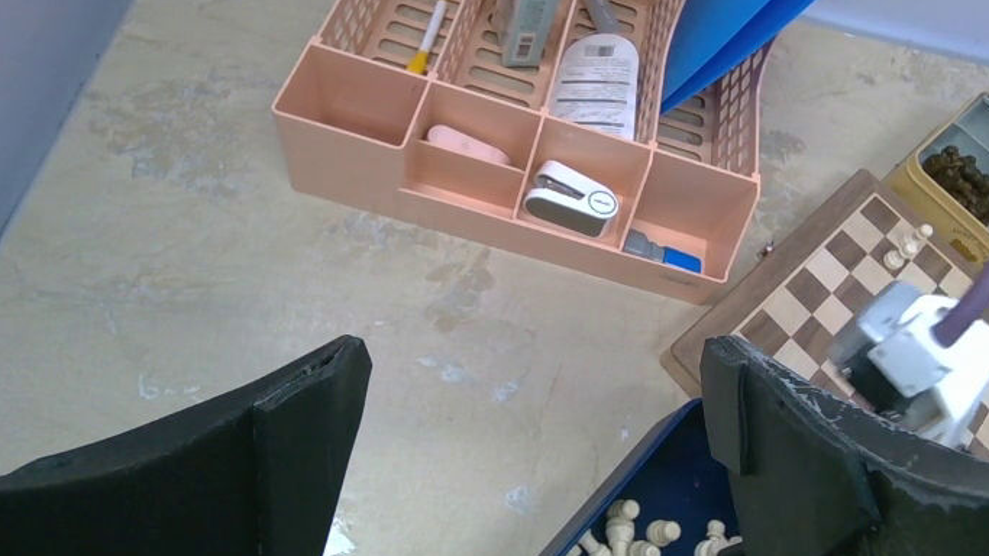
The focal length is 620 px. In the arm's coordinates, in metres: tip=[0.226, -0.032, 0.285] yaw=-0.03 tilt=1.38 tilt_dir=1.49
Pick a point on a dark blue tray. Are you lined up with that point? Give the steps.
Dark blue tray: pixel (671, 477)
Spot straight below the gripper: (452, 511)
Error right in the image ~ 0.142 m
Error up in the image ~ 0.026 m
Image right, in the arm's axes = (cos(yaw), sin(yaw)) = (cos(-0.03), sin(-0.03)) = (1.000, -0.030)
Image up, in the arm's axes = (-sin(yaw), cos(yaw)) = (0.030, 1.000)
Move = error right * image right + error up * image up = 0.142 * (1.000, -0.030) + 0.026 * (0.030, 1.000) = (0.143, 0.022) m
Goal = tip + move = (0.226, -0.032) + (0.143, 0.022) = (0.369, -0.010) m
Length of the move = sqrt(0.143**2 + 0.022**2) = 0.145 m
Lined up (within 0.02 m)? 0.145 >= 0.02, so no
